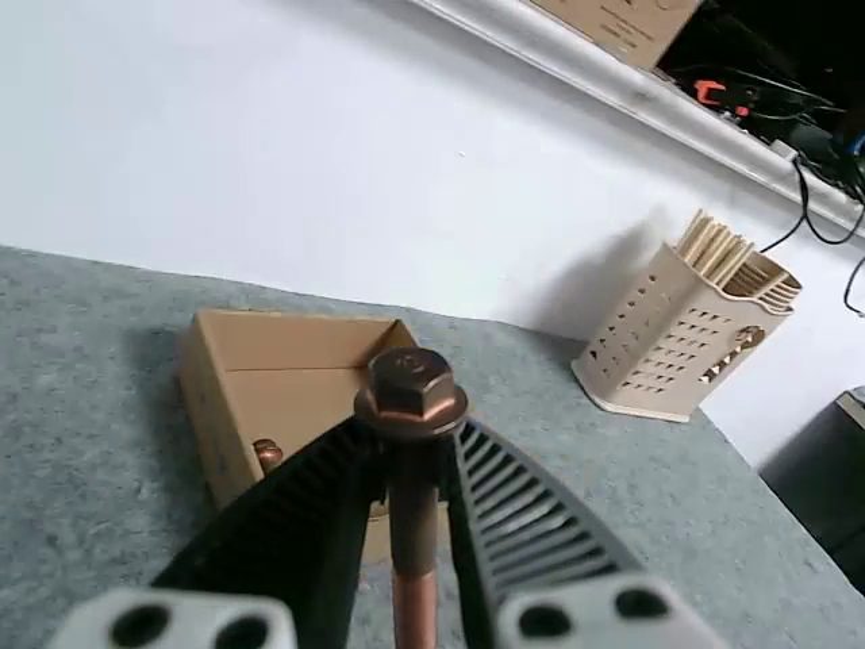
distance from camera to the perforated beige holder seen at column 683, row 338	56.6 centimetres.
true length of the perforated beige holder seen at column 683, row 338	20.6 centimetres.
